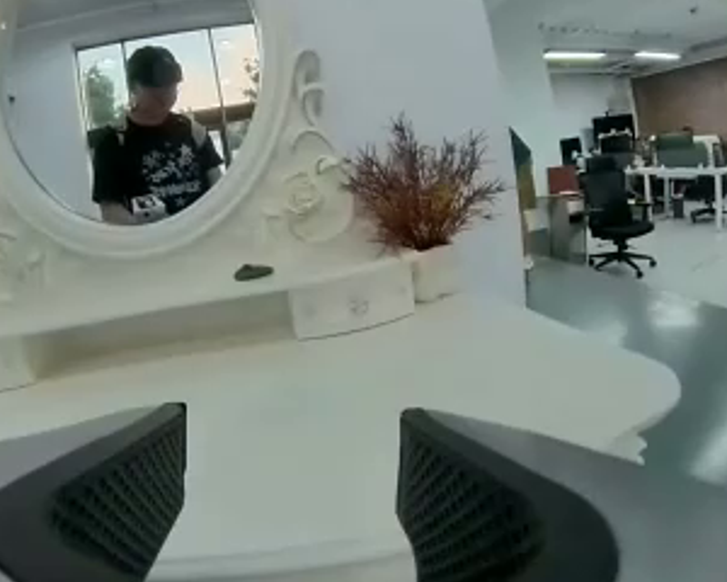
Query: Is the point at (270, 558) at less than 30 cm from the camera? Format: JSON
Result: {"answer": true}
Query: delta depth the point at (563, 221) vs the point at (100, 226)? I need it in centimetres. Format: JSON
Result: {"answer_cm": 315.5}
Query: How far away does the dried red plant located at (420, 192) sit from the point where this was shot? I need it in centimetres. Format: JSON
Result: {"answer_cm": 49.5}
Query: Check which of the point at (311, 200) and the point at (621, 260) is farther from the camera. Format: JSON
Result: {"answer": "point at (621, 260)"}
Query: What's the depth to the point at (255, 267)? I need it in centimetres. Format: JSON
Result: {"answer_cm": 47.6}
